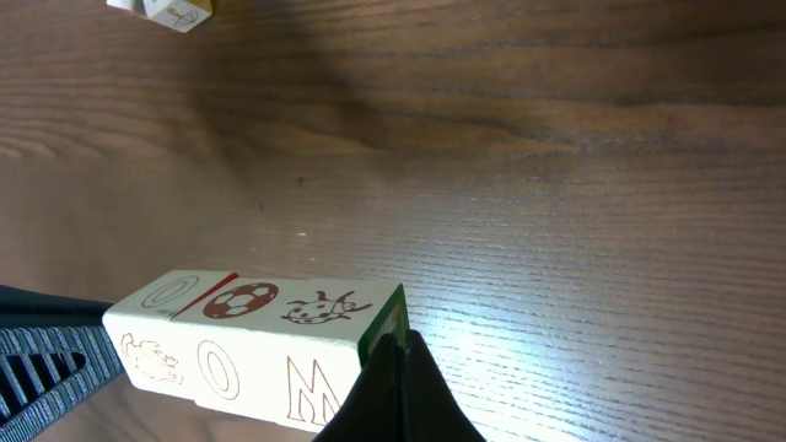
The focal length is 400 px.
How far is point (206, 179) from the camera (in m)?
0.293
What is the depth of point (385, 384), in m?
0.070
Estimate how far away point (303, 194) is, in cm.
25.7
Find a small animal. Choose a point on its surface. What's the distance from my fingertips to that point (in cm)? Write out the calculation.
Where the fingertips would meet: pixel (388, 365), depth ≈ 9.5 cm
Small animal: pixel (317, 312), depth ≈ 10.3 cm
Forward = object depth - fingertip depth = 10.3 - 9.5 = 0.8 cm
Right of the fingertips ≈ -1.8 cm
Down from the fingertips ≈ -1.1 cm
Straight-line distance = √(forward² + right² + down²) = √(0.8² + (-1.8)² + (-1.1)²) = 2.3 cm
